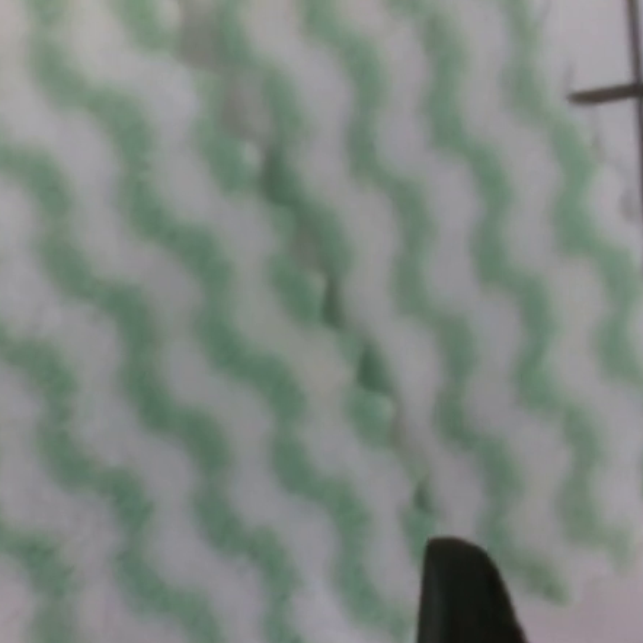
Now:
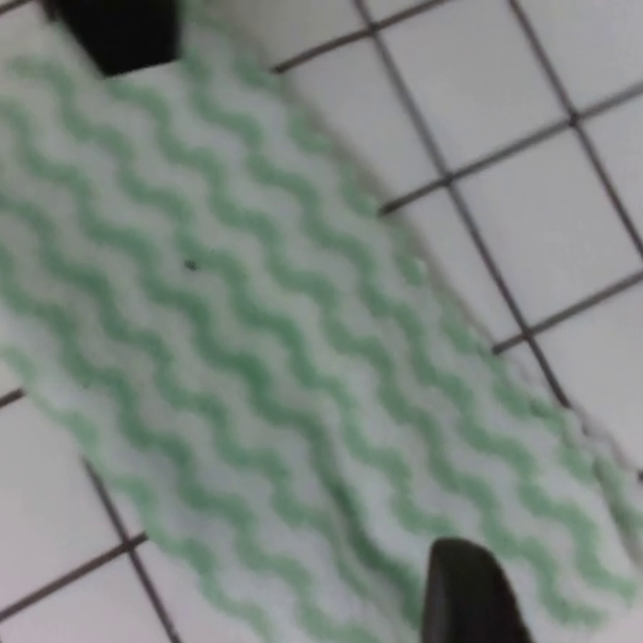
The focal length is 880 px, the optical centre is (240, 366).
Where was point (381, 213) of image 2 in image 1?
out of view
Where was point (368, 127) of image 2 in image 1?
out of view
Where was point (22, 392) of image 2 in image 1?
out of view
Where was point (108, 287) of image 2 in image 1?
out of view
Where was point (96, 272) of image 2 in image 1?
out of view
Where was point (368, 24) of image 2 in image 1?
out of view
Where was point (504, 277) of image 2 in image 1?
out of view
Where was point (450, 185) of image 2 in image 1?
out of view
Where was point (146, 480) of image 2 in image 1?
out of view
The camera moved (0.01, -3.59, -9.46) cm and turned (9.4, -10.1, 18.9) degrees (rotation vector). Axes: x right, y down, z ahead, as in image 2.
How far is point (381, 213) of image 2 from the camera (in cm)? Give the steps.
Same point in image 1: out of view, so can't triangulate
Depth by eye ≈ 24.1 cm
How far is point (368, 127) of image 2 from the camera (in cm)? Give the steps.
Same point in image 1: out of view, so can't triangulate
Depth by eye ≈ 24.4 cm
